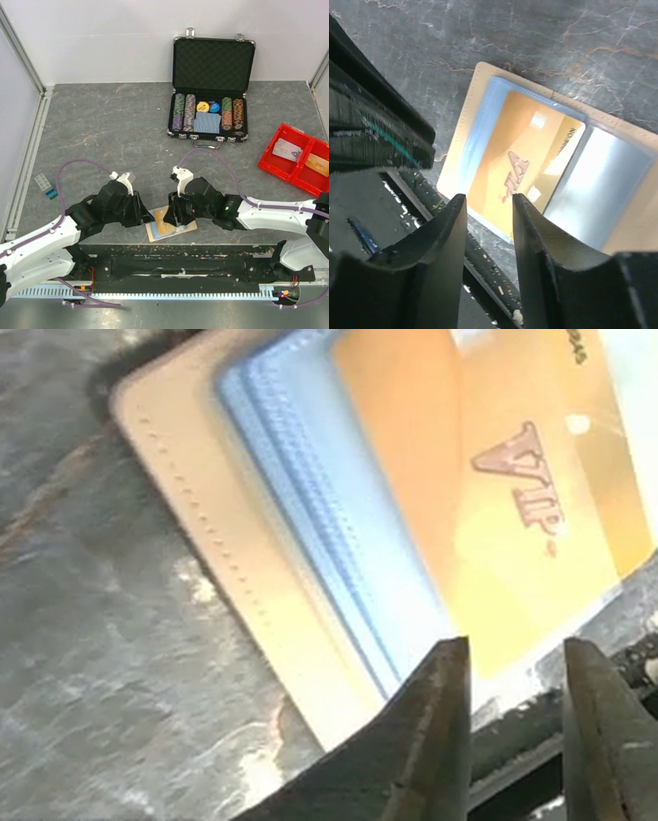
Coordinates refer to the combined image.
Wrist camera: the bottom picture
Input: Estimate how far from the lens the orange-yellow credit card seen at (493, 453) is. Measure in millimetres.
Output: 184 mm
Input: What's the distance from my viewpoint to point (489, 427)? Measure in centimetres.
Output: 18.1 cm
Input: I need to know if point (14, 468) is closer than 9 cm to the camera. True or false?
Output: false
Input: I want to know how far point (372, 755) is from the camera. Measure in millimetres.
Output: 98 mm
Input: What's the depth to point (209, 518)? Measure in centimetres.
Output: 17.0 cm
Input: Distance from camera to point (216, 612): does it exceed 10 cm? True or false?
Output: true
